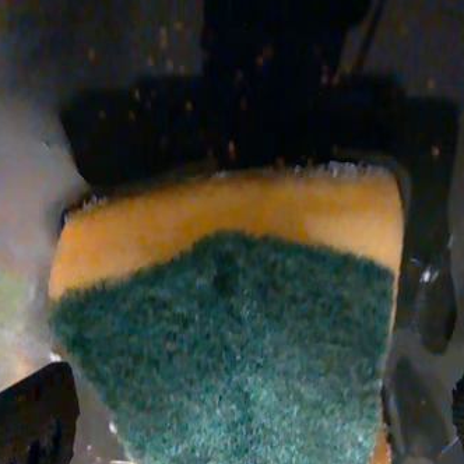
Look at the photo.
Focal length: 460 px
Which direction along each gripper axis, and how far, to get the fingertips on the yellow-and-green sponge at [234, 324]? Tell me briefly.
=> The fingertips need to go 5 millimeters left, 24 millimeters up and 9 millimeters back.
